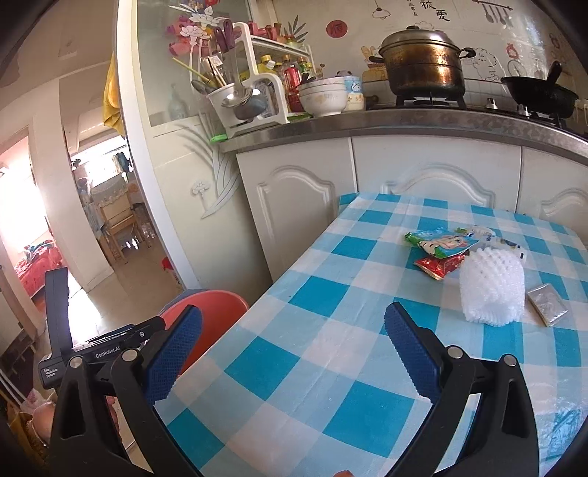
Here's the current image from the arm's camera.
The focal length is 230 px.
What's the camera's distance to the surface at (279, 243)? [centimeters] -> 81.3 cm
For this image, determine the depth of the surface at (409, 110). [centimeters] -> 35.5 cm
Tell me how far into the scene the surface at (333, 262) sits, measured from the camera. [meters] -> 0.318 m
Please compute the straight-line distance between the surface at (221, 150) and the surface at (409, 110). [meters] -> 0.627 m
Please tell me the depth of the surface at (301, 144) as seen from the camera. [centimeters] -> 56.4 cm
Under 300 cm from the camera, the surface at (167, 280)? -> yes
